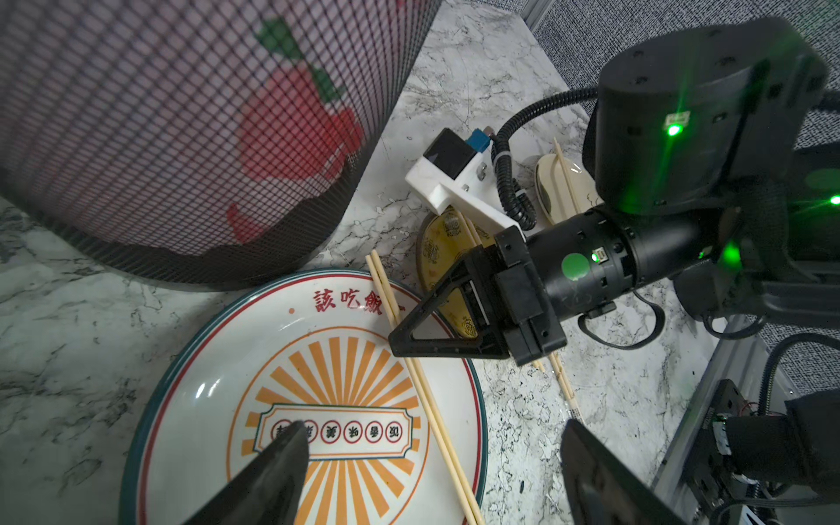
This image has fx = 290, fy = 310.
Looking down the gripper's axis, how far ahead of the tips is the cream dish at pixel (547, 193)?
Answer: 33.7 cm
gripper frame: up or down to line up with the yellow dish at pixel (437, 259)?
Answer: down
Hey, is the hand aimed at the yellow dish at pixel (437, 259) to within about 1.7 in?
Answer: yes
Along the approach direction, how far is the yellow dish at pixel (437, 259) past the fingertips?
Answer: 18.5 cm
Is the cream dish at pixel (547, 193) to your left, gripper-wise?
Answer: no
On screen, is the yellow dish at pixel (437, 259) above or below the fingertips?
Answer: above
